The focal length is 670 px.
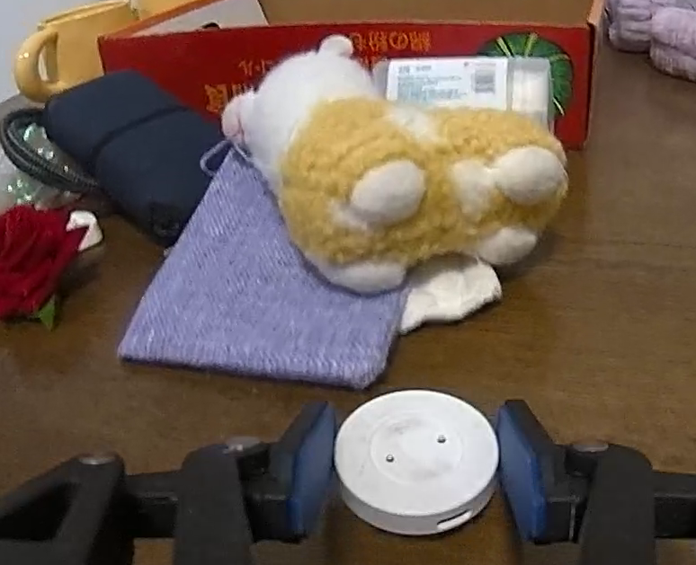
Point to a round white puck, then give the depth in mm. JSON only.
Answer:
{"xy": [416, 459], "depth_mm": 141}

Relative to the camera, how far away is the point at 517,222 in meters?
0.227

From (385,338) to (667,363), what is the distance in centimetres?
9.1

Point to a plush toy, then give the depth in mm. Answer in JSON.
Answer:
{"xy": [416, 185], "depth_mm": 201}

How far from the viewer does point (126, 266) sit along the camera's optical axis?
0.942 feet

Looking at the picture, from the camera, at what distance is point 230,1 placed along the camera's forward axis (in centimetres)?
55.8

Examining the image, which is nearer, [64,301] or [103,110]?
[64,301]

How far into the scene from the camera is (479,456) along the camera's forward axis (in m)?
0.139

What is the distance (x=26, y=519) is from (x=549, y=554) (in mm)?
114

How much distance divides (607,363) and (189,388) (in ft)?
0.444

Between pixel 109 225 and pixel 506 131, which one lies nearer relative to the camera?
pixel 506 131

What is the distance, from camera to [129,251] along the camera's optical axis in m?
0.299

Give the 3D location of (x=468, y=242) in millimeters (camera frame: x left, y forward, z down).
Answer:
(-41, 227, -14)

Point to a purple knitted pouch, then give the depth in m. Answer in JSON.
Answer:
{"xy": [263, 302], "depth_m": 0.232}

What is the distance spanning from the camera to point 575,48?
316mm

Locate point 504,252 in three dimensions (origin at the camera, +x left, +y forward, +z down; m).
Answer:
(-0.055, 0.232, -0.010)

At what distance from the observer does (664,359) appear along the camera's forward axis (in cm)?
19.8

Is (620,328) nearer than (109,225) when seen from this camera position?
Yes

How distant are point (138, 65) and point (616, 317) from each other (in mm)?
346

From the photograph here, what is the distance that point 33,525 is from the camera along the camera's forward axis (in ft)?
0.263
